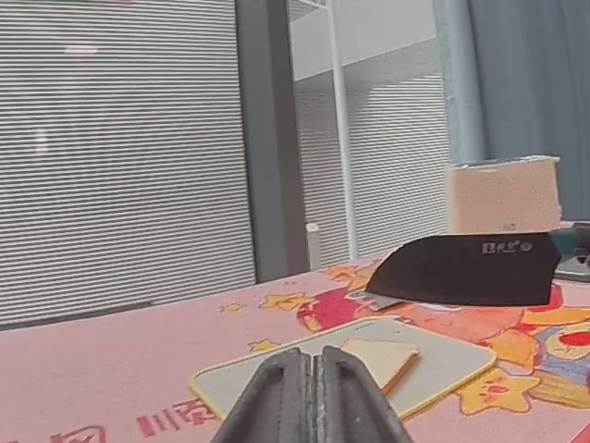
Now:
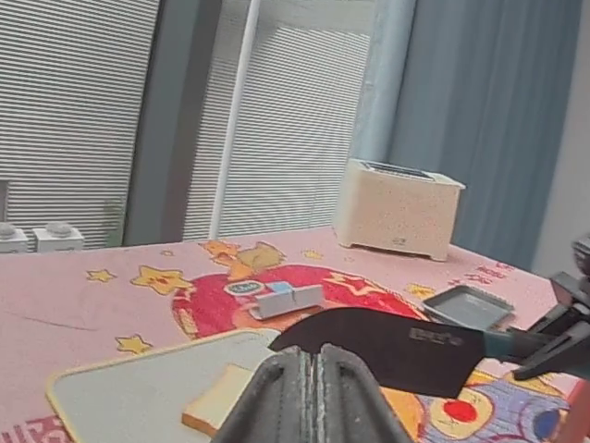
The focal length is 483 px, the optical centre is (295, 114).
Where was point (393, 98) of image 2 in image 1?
[477, 105]
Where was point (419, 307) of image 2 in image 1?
hidden
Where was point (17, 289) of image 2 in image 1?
[160, 327]
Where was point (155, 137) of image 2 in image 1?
[266, 198]
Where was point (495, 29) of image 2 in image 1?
[560, 13]
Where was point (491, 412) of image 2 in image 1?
out of view
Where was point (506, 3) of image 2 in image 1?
out of view
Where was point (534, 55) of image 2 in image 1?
out of view
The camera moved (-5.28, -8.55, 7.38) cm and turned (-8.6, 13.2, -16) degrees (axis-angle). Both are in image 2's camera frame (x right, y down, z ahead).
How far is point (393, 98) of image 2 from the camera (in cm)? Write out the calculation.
In image 1: (477, 105)
Lens distortion: too large to triangulate
Depth ≈ 138.0 cm
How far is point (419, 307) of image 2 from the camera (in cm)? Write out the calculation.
In image 1: hidden, so can't triangulate
Depth ≈ 69.1 cm
